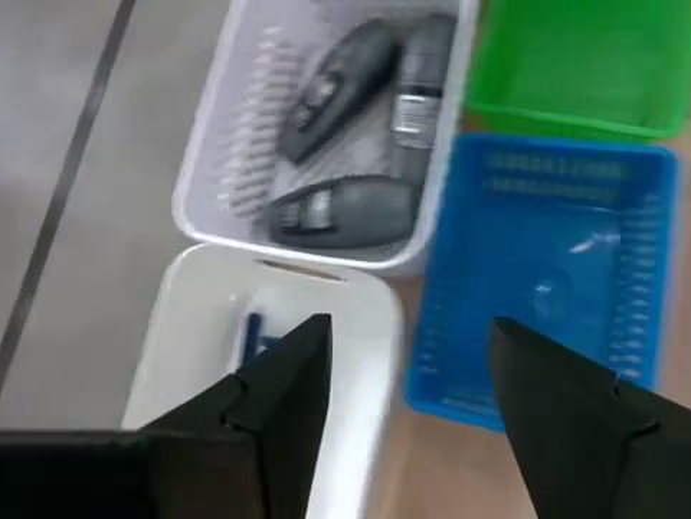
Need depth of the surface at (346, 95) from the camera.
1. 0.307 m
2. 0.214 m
1

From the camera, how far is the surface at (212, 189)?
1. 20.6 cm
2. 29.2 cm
2

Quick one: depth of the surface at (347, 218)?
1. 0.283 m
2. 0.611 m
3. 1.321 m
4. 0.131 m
1

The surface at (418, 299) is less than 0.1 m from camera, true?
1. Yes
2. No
2

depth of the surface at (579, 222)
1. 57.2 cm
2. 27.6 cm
2

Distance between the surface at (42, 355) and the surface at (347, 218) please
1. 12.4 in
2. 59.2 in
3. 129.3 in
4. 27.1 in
2

